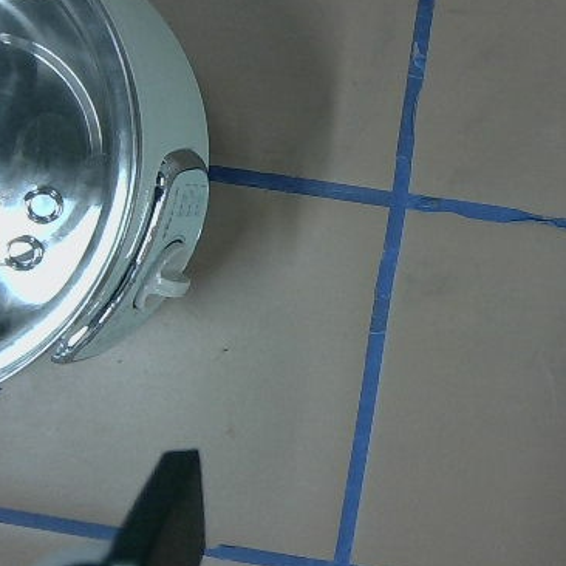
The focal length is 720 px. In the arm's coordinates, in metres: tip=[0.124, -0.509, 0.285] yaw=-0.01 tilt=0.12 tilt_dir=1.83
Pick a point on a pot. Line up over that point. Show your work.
Pot: pixel (37, 129)
Spot straight below the gripper: (398, 305)
Offset right in the picture ≈ -0.204 m
Offset up in the picture ≈ 0.109 m
Picture right, in the arm's axes = (cos(yaw), sin(yaw)) = (cos(-0.01), sin(-0.01)) = (1.000, -0.010)
Picture up, in the arm's axes = (-sin(yaw), cos(yaw)) = (0.010, 1.000)
Move = offset right × picture right + offset up × picture up = -0.204 × (1.000, -0.010) + 0.109 × (0.010, 1.000) = (-0.203, 0.111) m
Target = tip + move = (0.124, -0.509) + (-0.203, 0.111) = (-0.079, -0.398) m
Length of the move = √((-0.203)² + 0.111²) = 0.231 m
Lined up before the move (within 0.02 m)? 0.231 ≥ 0.02, so no
